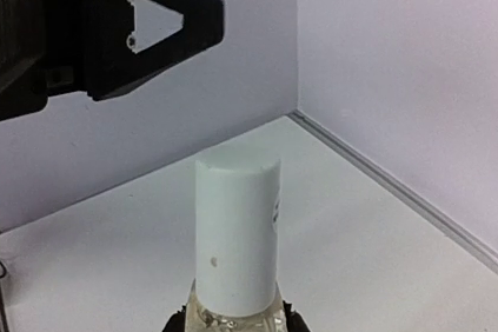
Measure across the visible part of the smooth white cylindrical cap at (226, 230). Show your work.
Real size ≈ 1.5 cm
Endpoints: (197, 230), (276, 230)
Apparent size = 276 - 197 = 79 px
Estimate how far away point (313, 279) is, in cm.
58.5
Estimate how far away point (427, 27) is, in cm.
58.7
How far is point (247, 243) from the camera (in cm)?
7.0
